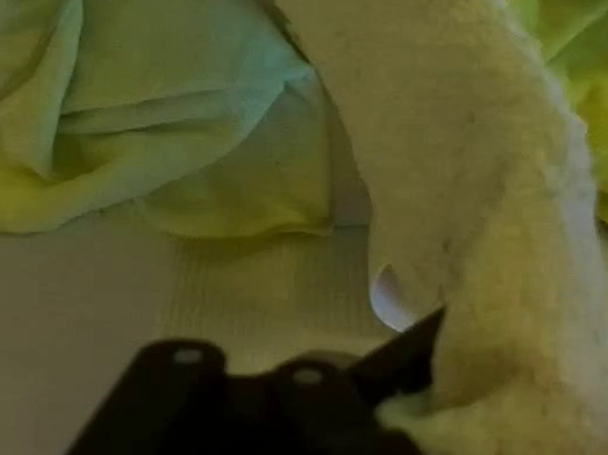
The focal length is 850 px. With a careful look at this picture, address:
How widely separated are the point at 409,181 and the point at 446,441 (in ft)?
0.21

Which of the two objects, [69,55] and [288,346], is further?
[288,346]

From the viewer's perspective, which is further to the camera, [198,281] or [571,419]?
[198,281]

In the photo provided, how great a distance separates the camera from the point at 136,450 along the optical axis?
0.344 ft

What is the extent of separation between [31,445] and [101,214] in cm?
29.4

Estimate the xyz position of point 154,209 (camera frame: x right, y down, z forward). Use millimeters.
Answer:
(-89, -11, 504)

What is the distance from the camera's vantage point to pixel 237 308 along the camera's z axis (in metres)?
0.52

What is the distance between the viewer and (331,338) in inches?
19.30

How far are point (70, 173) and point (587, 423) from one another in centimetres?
40.4

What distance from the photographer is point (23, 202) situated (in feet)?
1.55

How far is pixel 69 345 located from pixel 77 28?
0.968 ft

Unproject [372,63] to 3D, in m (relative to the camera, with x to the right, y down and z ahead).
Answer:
(0.013, -0.031, 0.158)

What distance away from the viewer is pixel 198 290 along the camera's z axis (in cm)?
53.0

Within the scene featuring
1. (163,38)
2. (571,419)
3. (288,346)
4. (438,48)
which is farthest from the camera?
(288,346)

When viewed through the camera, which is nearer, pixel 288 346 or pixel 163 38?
pixel 163 38

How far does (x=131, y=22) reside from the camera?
0.43 metres

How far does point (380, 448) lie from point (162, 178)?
0.38 meters

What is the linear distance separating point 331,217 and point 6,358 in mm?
292

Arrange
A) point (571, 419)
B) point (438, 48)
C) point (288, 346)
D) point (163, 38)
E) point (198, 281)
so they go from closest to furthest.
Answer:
point (571, 419) < point (438, 48) < point (163, 38) < point (288, 346) < point (198, 281)

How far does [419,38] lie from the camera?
5.91 inches

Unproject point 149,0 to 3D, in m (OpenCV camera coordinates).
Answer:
(-0.077, -0.114, 0.424)

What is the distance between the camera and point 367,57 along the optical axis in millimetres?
158

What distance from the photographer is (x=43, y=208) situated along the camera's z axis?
469 mm
